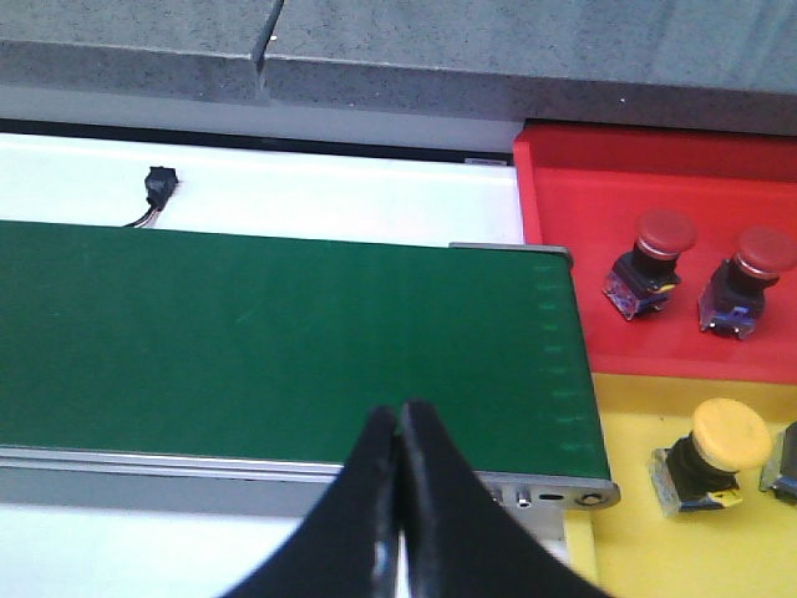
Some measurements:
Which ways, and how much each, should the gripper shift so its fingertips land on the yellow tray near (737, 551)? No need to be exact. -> 18cm to the right / 19cm down / 17cm forward
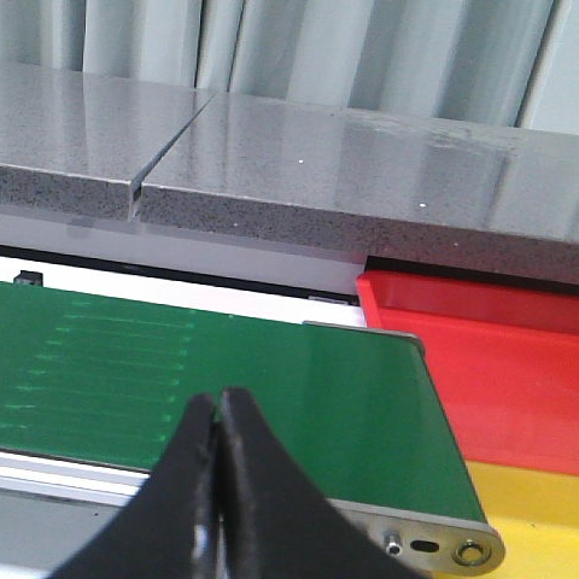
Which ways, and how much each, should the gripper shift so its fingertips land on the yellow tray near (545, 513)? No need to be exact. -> 19cm to the right / 18cm down / 18cm forward
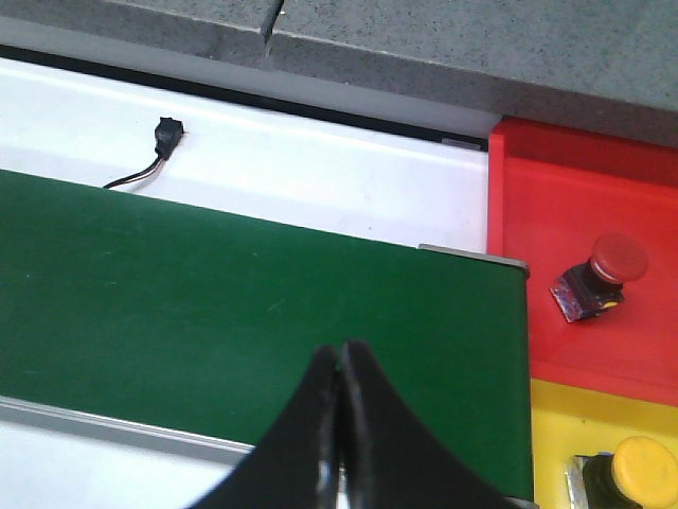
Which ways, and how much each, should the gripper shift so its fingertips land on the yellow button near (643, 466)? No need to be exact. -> 17cm to the right / 15cm down / 13cm forward
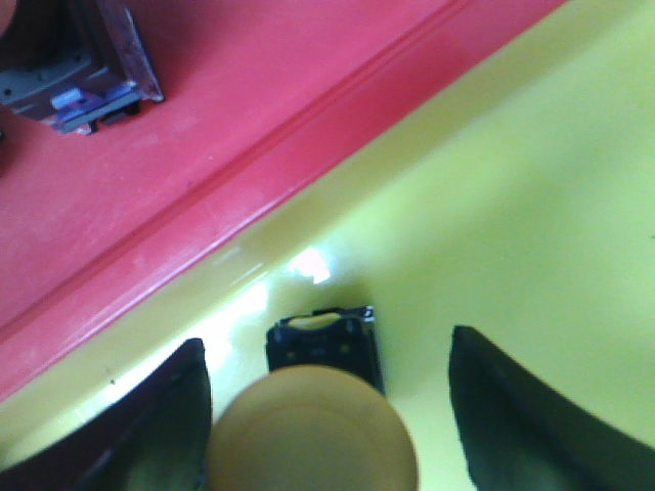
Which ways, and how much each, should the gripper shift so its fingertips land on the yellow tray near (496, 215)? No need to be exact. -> 5cm to the right / 2cm up / 5cm forward
